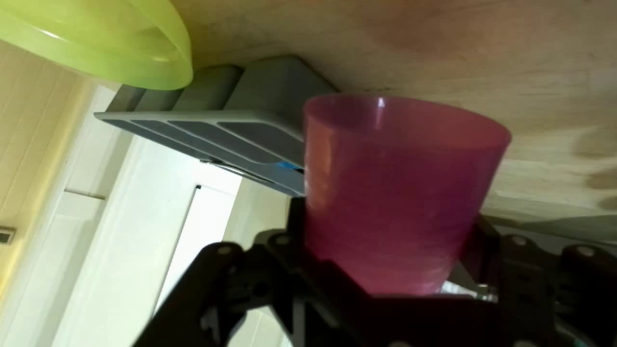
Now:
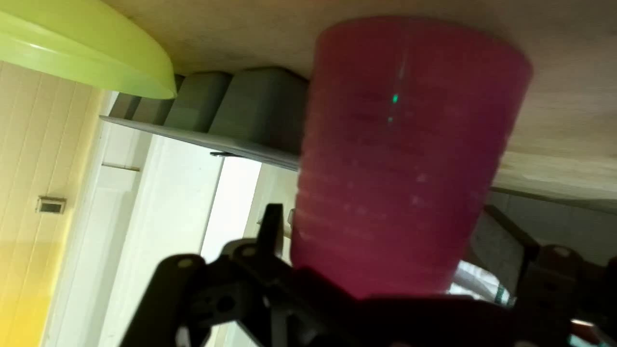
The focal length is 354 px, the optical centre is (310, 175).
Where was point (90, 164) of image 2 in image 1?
[52, 186]
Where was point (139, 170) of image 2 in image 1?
[104, 199]
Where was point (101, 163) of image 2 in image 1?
[64, 187]
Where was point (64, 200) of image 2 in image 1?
[14, 230]
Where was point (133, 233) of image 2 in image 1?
[89, 265]
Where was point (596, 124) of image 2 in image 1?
[571, 111]
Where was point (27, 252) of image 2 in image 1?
out of view
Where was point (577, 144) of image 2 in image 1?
[552, 141]
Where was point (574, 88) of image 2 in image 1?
[557, 66]
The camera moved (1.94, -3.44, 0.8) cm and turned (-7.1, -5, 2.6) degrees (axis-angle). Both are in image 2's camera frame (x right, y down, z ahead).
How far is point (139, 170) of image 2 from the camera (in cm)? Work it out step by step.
In image 1: (104, 199)
Lens distortion: small
Corrected for the turn = (104, 199) rotated by (7.1, 5, -2.6) degrees = (144, 163)
Disparity in y = 163 − 170 = -7 px, too small to triangulate
Depth by eye ≈ 162.0 cm
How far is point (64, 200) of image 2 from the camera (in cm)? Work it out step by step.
In image 1: (14, 230)
Lens distortion: small
Corrected for the turn = (14, 230) rotated by (7.1, 5, -2.6) degrees = (68, 195)
Disparity in y = 195 − 200 = -5 px, too small to triangulate
Depth by eye ≈ 226.7 cm
